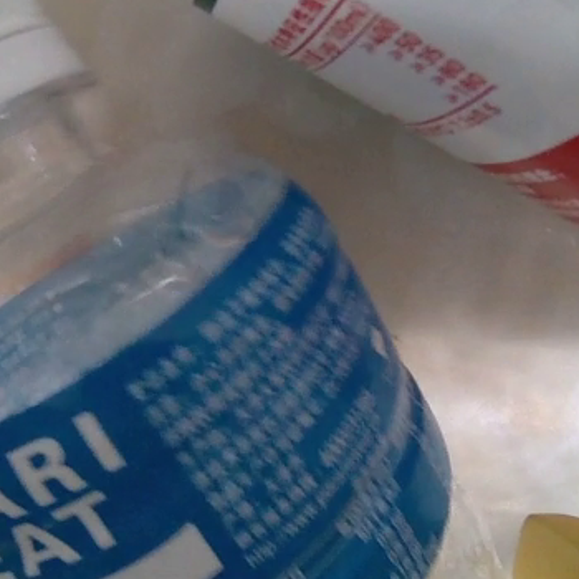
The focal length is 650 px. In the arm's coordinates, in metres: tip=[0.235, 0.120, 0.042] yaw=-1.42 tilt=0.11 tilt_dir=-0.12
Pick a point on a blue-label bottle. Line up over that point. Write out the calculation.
Blue-label bottle: at (166, 477)
Going straight down, the gripper lands at: (229, 422)
Error right in the image ≈ -0.008 m
Error up in the image ≈ 0.029 m (as if seen from straight overhead; perspective puts the point's pixel below the landing spot)
Image right, in the arm's axes = (cos(yaw), sin(yaw)) = (cos(-1.42), sin(-1.42)) = (0.150, -0.989)
Image up, in the arm's axes = (-sin(yaw), cos(yaw)) = (0.989, 0.150)
Move = error right · image right + error up · image up = -0.008 · (0.150, -0.989) + 0.029 · (0.989, 0.150) = (0.027, 0.012) m
Goal = tip + move = (0.235, 0.120) + (0.027, 0.012) = (0.262, 0.132) m
Length of the move = √(0.027² + 0.012²) = 0.030 m
Lined up before the move (within 0.02 m)? 0.030 ≥ 0.02, so no
